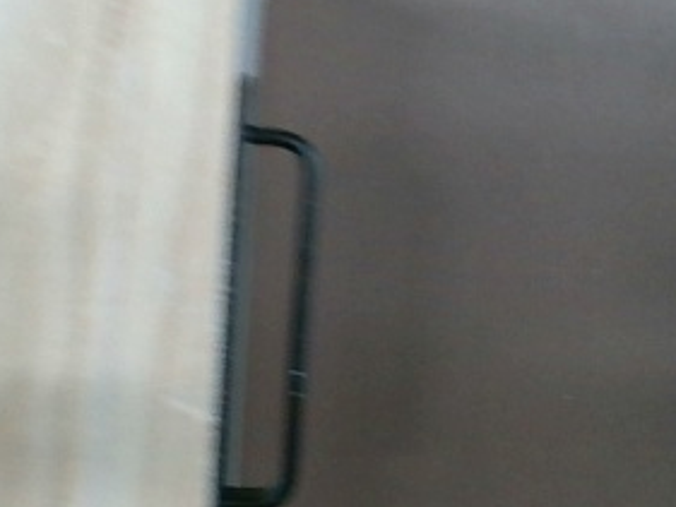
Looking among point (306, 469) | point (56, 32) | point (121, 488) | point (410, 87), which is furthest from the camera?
point (306, 469)

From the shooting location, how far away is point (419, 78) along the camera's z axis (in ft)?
1.74

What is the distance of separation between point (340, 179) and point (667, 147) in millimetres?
192

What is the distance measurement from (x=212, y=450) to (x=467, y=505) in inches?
10.73

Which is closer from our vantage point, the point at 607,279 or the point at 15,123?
the point at 15,123

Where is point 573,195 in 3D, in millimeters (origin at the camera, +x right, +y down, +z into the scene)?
(138, -34, 544)

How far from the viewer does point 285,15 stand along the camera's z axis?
1.716ft

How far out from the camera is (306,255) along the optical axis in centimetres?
54.3

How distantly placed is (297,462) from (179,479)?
8.87 inches

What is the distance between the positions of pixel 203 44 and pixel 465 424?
0.33m

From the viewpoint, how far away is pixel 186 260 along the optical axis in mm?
331

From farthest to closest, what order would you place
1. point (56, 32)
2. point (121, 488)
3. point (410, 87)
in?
point (410, 87) > point (121, 488) > point (56, 32)

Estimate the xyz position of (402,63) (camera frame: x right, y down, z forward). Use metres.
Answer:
(0.037, -0.108, 0.529)

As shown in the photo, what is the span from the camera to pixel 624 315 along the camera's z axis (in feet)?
1.83

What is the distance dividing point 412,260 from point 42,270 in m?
0.26

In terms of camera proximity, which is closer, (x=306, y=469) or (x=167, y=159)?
(x=167, y=159)

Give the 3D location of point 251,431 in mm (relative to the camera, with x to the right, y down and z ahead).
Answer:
(-52, 108, 565)

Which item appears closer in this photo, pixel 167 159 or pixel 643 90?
pixel 167 159

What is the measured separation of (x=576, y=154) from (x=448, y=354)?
13.9cm

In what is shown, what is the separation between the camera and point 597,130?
0.54 meters

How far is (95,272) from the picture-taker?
0.33 metres

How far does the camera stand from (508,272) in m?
0.55

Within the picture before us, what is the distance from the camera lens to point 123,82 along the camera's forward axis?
1.046 ft
